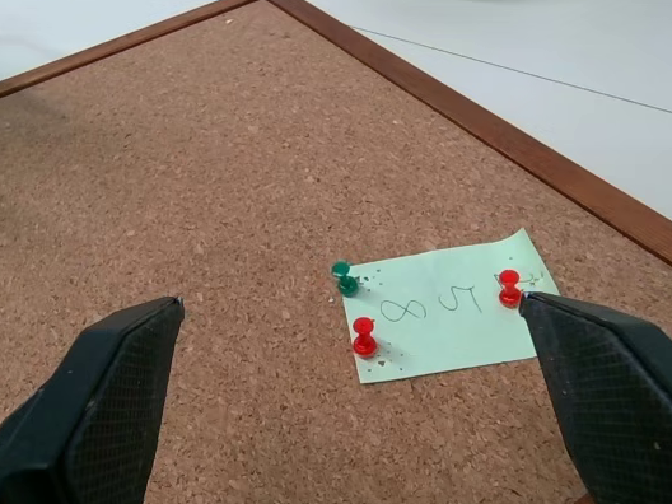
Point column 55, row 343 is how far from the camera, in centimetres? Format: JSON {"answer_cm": 18.0}
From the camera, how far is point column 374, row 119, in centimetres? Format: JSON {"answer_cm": 25.7}
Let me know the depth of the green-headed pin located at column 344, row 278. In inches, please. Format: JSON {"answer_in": 7.1}
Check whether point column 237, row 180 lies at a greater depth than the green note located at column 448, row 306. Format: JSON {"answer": true}
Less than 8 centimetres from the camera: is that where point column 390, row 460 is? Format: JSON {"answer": false}
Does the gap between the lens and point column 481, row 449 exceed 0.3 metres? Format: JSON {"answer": false}
